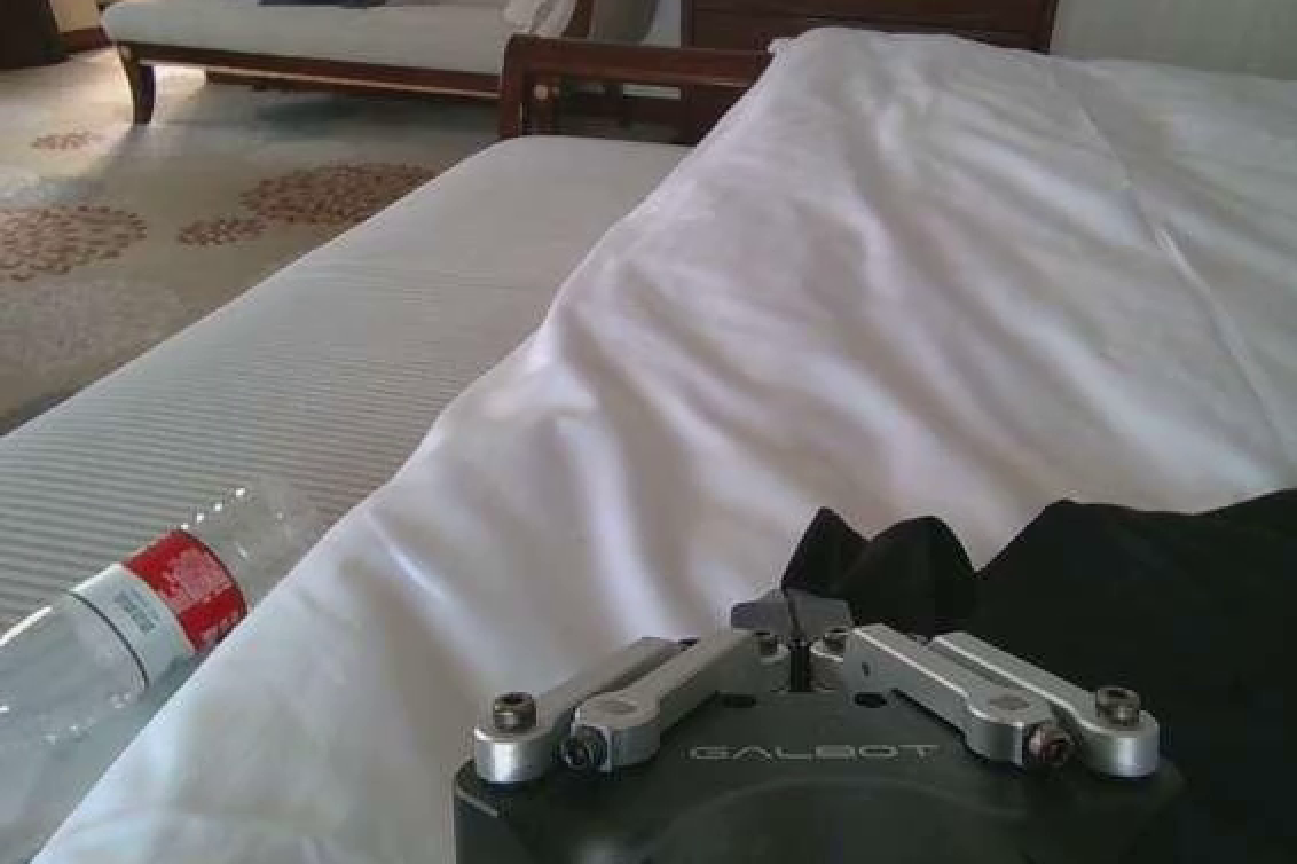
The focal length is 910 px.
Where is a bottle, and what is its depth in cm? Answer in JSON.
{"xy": [83, 658], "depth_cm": 42.8}
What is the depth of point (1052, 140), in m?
0.842
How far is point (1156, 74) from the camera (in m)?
1.212
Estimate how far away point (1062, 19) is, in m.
3.095
